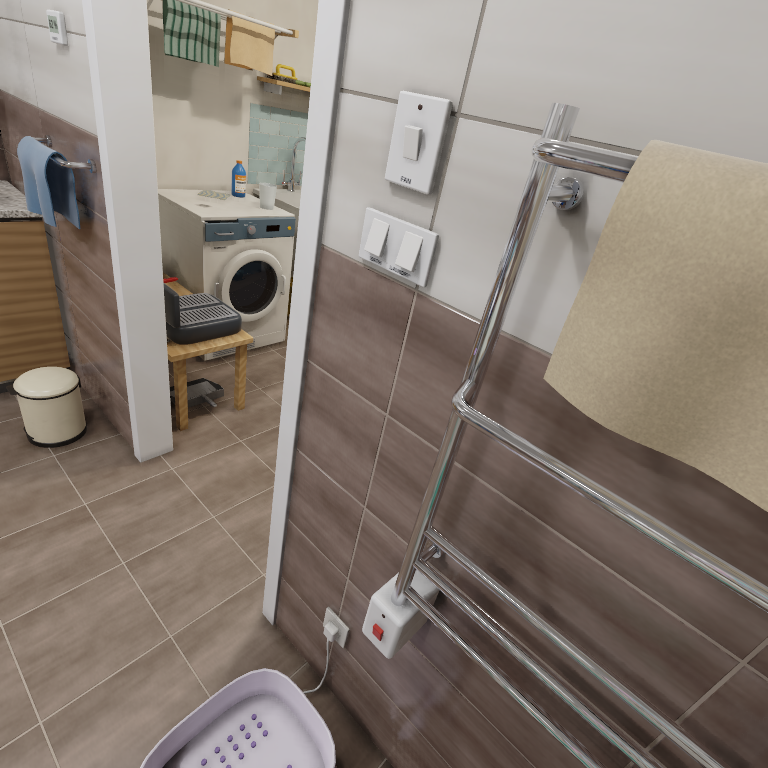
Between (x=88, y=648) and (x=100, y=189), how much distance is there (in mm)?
1410

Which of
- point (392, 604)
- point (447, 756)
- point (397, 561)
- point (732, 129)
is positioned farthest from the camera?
point (447, 756)

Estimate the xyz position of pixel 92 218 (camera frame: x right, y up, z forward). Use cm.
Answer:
(-102.0, 57.9, 160.0)

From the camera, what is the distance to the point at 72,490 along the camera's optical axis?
1.78 m

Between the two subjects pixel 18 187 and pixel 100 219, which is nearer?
pixel 100 219

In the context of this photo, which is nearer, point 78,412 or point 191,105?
point 78,412

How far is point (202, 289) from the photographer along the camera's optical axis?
249.5 centimetres

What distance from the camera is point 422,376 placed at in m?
0.78

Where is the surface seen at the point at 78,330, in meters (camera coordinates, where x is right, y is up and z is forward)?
(-1.397, 0.245, 2.091)

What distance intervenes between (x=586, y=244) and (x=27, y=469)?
7.091 feet

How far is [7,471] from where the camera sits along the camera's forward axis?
180.0cm

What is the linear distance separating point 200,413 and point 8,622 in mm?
1136

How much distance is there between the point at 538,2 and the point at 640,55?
0.451 ft

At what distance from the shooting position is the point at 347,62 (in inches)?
27.92

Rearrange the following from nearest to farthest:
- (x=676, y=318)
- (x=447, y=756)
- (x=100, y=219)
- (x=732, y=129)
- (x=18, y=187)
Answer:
1. (x=676, y=318)
2. (x=732, y=129)
3. (x=447, y=756)
4. (x=100, y=219)
5. (x=18, y=187)

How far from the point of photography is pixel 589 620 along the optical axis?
69.2cm

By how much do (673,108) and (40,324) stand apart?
2.48 metres

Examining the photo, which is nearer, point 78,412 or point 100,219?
point 100,219

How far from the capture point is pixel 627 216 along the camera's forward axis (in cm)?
34.0

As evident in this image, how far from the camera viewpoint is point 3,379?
208.9cm

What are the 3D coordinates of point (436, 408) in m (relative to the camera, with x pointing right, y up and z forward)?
(0.090, -0.042, 0.780)

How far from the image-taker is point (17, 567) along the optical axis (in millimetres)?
1489

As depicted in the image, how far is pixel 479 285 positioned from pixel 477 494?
0.35 metres
